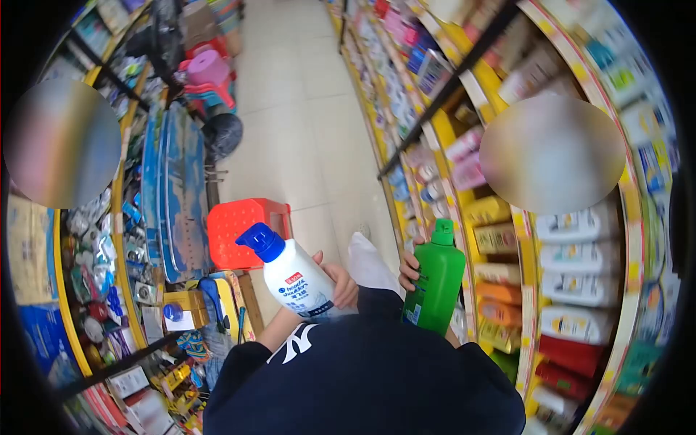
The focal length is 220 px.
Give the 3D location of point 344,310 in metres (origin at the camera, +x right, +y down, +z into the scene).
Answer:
(-0.001, 0.131, 0.317)

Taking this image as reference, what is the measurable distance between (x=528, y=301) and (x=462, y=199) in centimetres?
35.4

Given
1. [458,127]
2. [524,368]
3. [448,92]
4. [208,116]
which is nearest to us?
[524,368]

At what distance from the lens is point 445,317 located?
0.292 metres

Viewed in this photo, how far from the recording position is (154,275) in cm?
73.0

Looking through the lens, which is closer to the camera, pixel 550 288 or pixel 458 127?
pixel 550 288

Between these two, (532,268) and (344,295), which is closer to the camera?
(344,295)

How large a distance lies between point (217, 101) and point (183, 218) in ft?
2.877

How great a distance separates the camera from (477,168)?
1.632ft

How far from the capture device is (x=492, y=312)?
1.715 feet

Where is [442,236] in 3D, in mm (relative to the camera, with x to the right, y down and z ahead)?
(145, 20, 310)

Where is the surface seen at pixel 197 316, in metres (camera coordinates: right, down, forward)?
(-0.659, 0.419, 0.765)

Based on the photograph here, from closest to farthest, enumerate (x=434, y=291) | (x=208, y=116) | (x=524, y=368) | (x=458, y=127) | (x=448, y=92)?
(x=434, y=291), (x=524, y=368), (x=448, y=92), (x=458, y=127), (x=208, y=116)

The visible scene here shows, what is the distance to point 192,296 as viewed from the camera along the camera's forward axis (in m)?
0.776

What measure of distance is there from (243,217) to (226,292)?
402 mm

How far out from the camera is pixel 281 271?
250 mm

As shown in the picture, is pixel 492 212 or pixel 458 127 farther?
pixel 458 127

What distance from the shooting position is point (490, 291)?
545 mm

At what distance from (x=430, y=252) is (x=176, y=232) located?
865 mm

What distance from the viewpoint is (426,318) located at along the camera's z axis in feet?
0.956

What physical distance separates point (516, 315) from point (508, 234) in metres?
0.227

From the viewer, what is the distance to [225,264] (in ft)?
2.729

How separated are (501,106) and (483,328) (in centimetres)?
65.7
